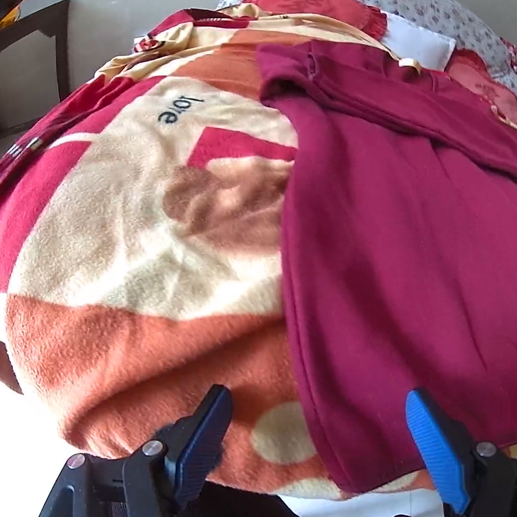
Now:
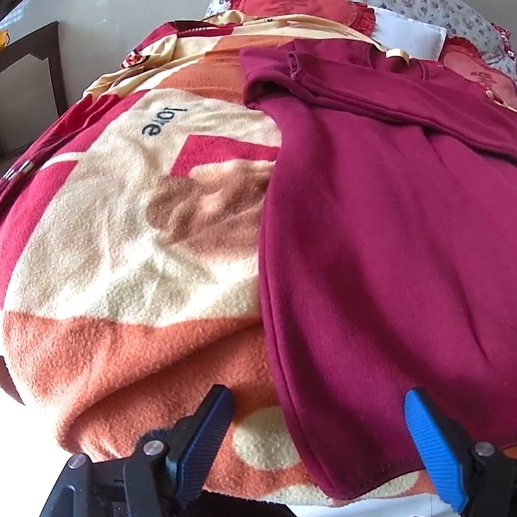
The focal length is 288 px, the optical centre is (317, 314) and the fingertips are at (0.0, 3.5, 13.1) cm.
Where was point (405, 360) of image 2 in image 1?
[414, 363]
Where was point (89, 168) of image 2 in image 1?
[103, 151]
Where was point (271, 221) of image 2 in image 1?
[292, 223]
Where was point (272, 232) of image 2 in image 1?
[293, 233]
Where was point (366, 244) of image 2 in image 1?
[379, 250]
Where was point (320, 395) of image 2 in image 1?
[339, 392]
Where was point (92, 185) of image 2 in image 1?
[106, 168]
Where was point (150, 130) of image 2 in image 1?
[166, 117]
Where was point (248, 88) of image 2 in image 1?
[266, 85]
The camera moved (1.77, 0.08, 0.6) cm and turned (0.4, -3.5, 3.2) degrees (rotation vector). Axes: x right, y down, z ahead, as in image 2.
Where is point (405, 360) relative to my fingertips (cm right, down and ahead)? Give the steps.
In image 1: (414, 363)
Lens distortion: small
With the camera's turn undone = (414, 363) rotated by (-0.4, 3.5, -3.2) degrees = (437, 360)
Shift in x = 437 − 405 = 32 px
Pixels from centre = 437 − 317 = 120 px
Depth = (focal length × move right − pixels from centre × move ahead) / shift = (288 × 1.77 − 120 × 0.6) / 32 = (509.76 − 72) / 32 = 437.76 / 32 = 13.7 cm
Right of the camera ≈ 4.4 cm
Down from the camera ≈ 2.3 cm
Offset = (right, down, depth) − fingertips = (4.4, 2.3, 13.7) − (0.0, 3.5, 13.1) = (4.4, -1.2, 0.6) cm
Between the fingers? maybe
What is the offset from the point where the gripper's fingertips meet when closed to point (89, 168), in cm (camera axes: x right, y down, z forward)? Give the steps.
In image 1: (103, 151)
Lens distortion: too large to triangulate
Depth by eye ≈ 14.0 cm
Right of the camera ≈ -16.6 cm
Down from the camera ≈ -10.6 cm
Offset = (right, down, depth) − fingertips = (-16.6, -10.6, 14.0) − (0.0, 3.5, 13.1) = (-16.6, -14.1, 0.9) cm
Between the fingers? no
